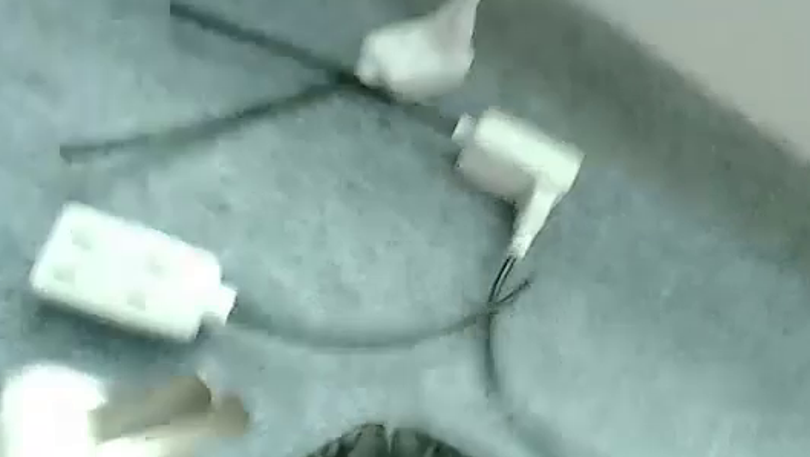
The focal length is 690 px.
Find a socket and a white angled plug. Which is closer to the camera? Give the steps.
Socket: pixel (129, 273), depth ≈ 21.2 cm
White angled plug: pixel (515, 161), depth ≈ 29.1 cm
Depths: 21.2 < 29.1
Closer to the camera: socket
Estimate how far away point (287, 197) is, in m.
0.258
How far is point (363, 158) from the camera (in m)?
0.278
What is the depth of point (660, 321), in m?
0.300
